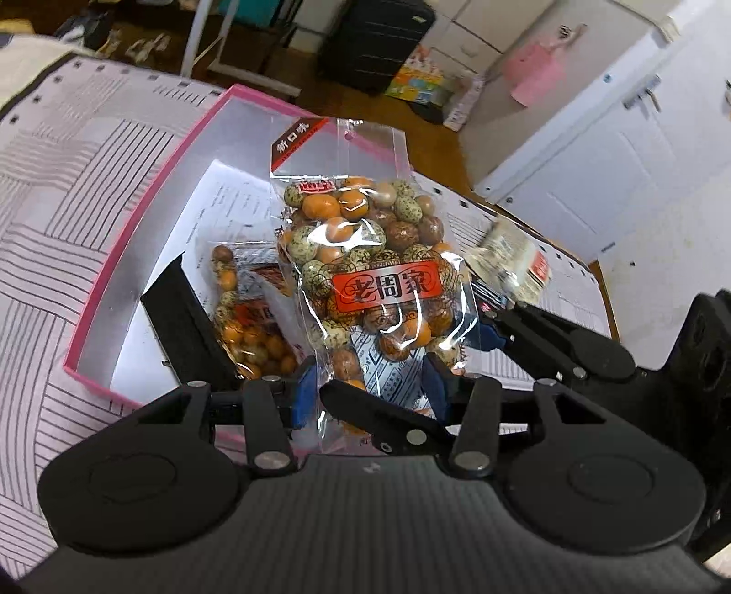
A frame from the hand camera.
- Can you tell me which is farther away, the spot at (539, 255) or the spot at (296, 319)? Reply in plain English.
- The spot at (539, 255).
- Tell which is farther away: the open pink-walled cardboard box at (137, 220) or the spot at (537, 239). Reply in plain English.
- The spot at (537, 239), it's more distant.
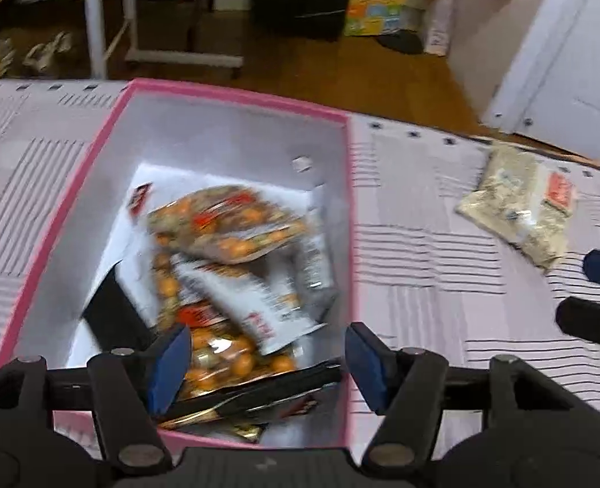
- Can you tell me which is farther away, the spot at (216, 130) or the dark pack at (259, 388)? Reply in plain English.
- The spot at (216, 130).
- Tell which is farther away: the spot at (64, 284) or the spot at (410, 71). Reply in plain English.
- The spot at (410, 71), it's more distant.
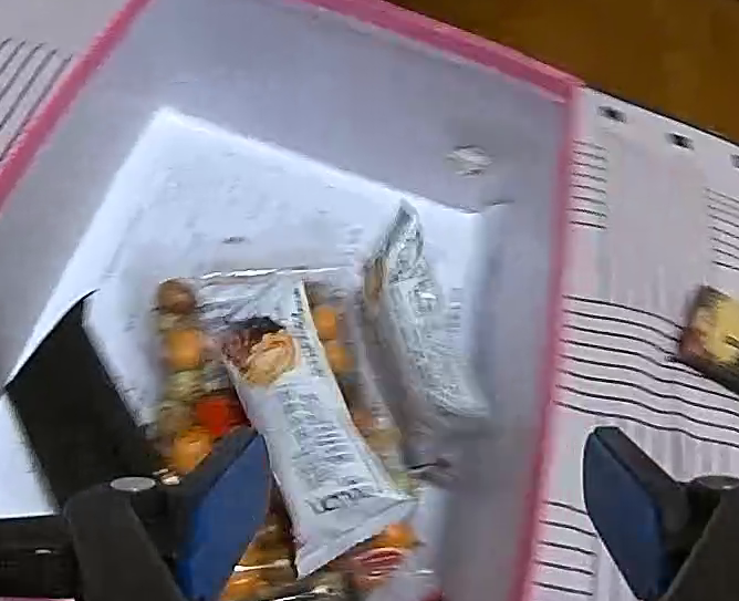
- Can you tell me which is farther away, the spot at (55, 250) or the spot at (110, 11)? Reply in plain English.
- The spot at (110, 11).
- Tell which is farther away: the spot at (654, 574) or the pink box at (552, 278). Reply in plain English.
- The pink box at (552, 278), it's more distant.
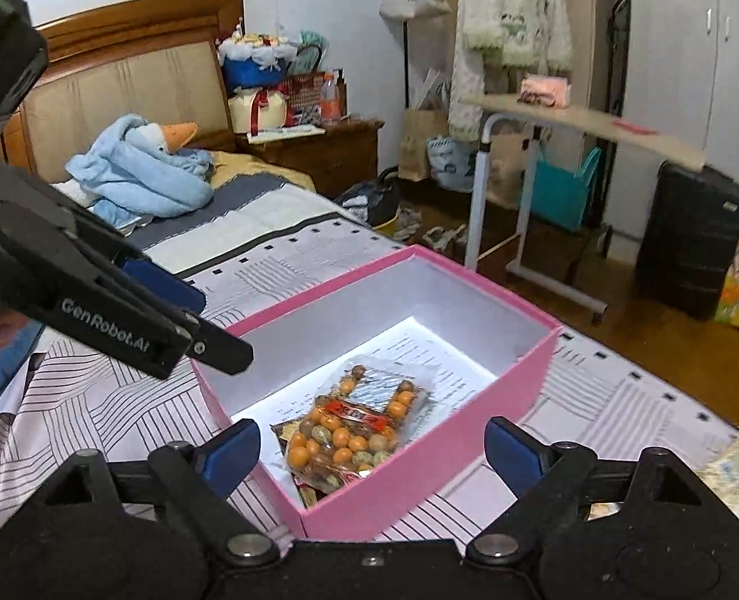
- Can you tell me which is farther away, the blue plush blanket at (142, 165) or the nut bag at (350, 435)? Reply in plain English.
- The blue plush blanket.
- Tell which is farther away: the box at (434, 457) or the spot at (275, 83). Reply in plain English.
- The spot at (275, 83), it's more distant.
